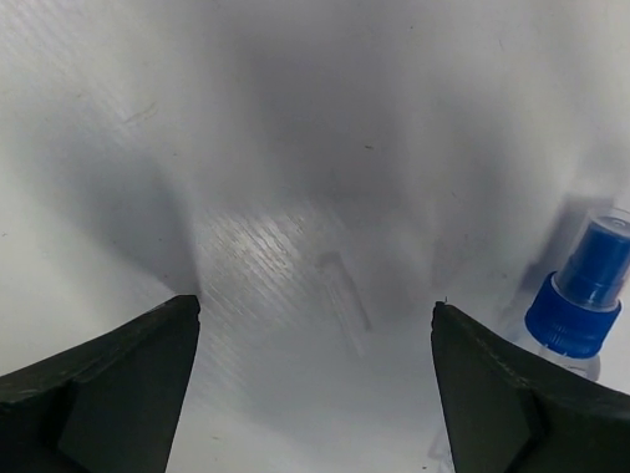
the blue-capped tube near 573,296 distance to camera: 13.3 cm
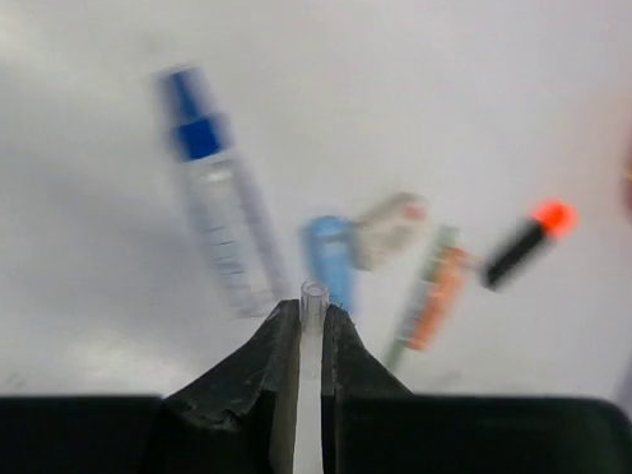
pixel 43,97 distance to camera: 21.5 cm
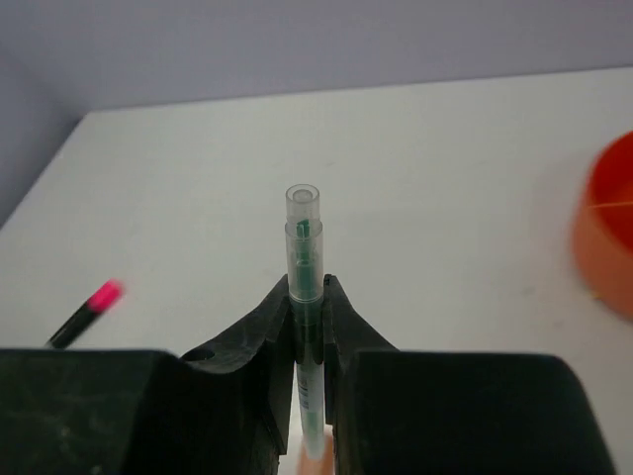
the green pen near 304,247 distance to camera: 10.4 cm
